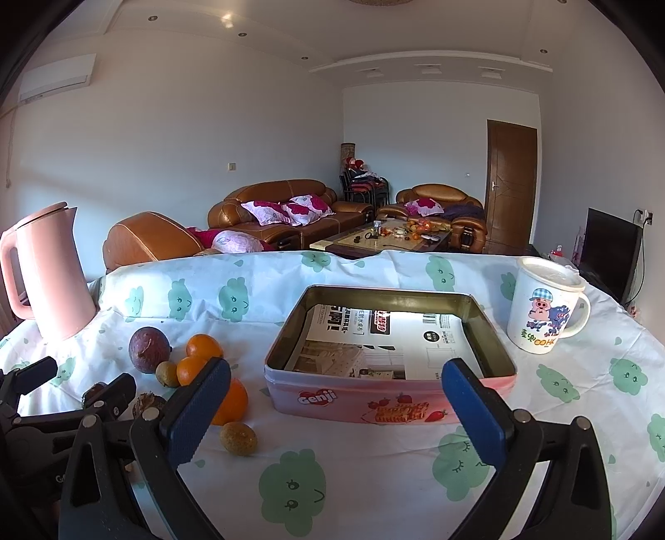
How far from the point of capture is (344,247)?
1.706m

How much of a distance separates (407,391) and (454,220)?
3372mm

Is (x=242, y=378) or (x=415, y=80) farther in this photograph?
(x=415, y=80)

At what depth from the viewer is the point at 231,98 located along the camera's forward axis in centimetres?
218.3

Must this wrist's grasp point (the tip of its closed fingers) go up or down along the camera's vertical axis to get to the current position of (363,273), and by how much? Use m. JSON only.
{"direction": "up", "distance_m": 0.053}

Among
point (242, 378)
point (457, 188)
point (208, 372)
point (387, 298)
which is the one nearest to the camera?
point (208, 372)

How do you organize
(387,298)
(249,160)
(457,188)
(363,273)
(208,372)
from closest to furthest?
(208,372) → (387,298) → (363,273) → (249,160) → (457,188)

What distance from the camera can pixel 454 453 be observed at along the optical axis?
14.3cm

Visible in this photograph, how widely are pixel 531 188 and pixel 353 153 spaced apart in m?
3.253

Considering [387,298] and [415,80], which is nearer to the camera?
[387,298]

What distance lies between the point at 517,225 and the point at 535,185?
0.791m

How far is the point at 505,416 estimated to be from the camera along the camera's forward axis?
0.057m

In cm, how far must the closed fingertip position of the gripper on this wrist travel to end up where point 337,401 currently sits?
6.6

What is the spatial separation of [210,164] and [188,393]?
289.8 cm

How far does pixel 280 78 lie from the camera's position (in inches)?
103.42

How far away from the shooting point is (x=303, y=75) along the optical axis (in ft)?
9.618

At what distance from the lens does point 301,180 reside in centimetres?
331.3

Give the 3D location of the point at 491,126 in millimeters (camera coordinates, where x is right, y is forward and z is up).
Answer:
(2561, 2970, 2616)

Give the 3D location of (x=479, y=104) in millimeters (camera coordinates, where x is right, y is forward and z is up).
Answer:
(2380, 2894, 2982)

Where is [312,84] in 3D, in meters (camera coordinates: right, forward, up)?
(-0.367, 3.156, 3.246)

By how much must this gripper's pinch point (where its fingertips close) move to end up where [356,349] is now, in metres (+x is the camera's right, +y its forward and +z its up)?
(0.021, 0.135, -0.031)

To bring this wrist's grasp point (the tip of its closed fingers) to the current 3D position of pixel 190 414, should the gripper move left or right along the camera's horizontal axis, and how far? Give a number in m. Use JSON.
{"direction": "left", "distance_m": 0.047}

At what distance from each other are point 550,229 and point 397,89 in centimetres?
337.8

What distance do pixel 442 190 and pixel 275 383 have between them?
405.2 cm

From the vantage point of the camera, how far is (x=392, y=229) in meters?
2.096

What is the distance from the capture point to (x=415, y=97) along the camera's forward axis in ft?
11.003
